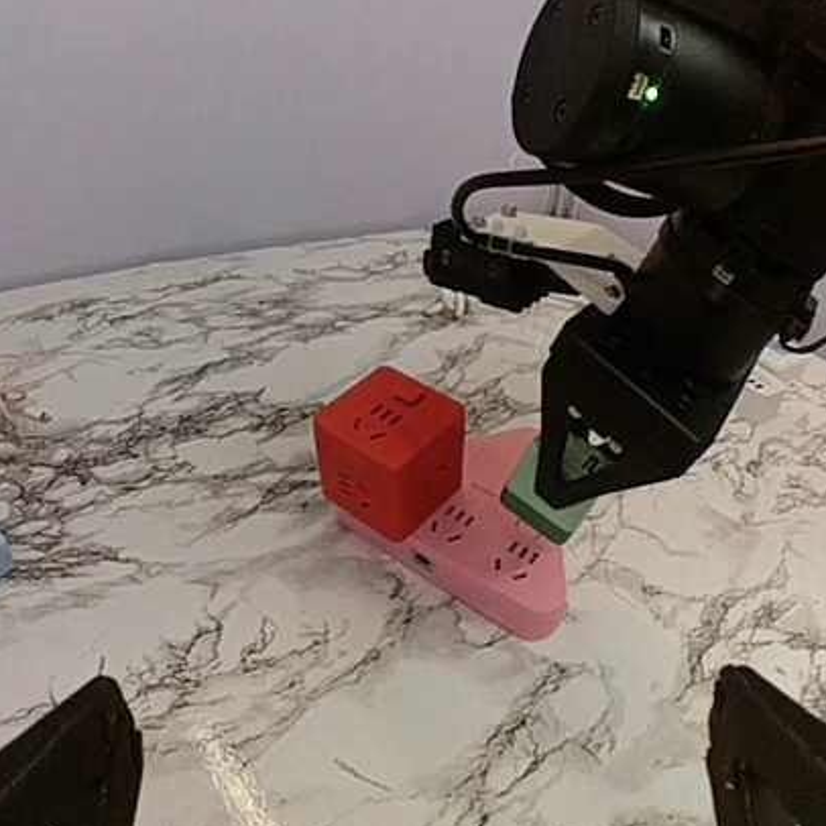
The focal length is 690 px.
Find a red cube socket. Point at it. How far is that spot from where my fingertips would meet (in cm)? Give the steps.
Where the fingertips would meet: pixel (422, 721), depth: about 9.3 cm
Red cube socket: pixel (391, 440), depth: about 33.6 cm
Forward = object depth - fingertip depth = 33.6 - 9.3 = 24.3 cm
Right of the fingertips: about -1.3 cm
Down from the fingertips: about -1.6 cm
Straight-line distance = sqrt(forward^2 + right^2 + down^2) = sqrt(24.3^2 + (-1.3)^2 + (-1.6)^2) = 24.4 cm
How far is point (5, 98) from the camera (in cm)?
54.3
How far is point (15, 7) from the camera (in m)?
0.509
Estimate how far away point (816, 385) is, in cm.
64.7
